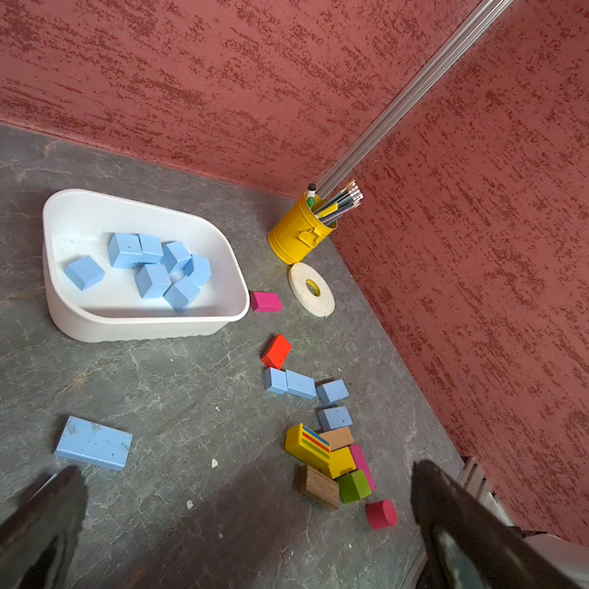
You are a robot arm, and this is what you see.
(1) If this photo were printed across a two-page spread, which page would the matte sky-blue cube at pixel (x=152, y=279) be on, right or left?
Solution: Left.
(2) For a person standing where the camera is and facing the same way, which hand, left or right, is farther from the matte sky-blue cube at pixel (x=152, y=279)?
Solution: Right.
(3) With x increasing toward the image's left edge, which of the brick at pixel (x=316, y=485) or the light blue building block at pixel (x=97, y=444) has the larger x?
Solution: The light blue building block.
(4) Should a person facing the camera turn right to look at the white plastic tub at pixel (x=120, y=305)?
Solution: Yes.
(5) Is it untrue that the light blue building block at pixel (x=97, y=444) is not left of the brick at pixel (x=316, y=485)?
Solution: Yes.
